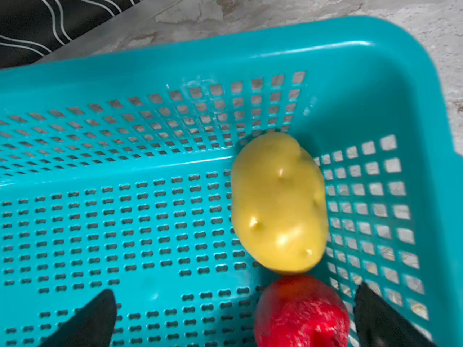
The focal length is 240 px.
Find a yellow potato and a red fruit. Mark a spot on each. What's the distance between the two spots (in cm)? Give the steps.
Yellow potato: at (276, 202), depth ~ 14.9 cm
Red fruit: at (301, 329), depth ~ 14.5 cm
Offset in the image plane ~ 7.3 cm
Depth offset = 14.9 - 14.5 = 0.4 cm
Straight-line distance = sqrt(offset in the image plane**2 + depth offset**2) = sqrt(7.3**2 + 0.4**2) = 7.3 cm
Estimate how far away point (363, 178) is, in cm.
13.7
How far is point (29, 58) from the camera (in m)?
0.245
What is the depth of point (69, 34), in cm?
24.4
